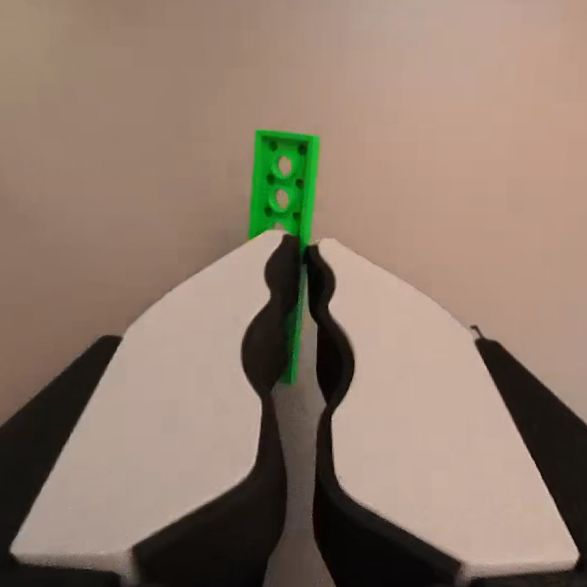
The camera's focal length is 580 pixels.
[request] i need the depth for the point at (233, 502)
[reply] approximately 6.9cm
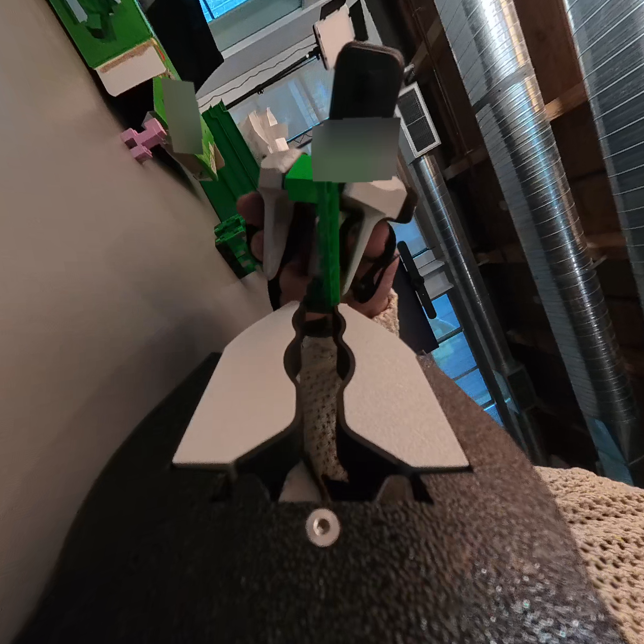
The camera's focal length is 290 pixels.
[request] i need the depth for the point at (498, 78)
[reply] approximately 210.7cm
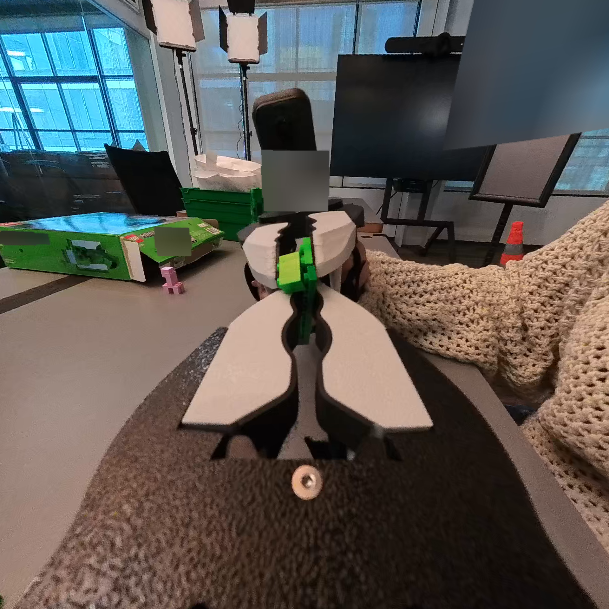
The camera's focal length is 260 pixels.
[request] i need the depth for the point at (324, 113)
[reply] approximately 362.0cm
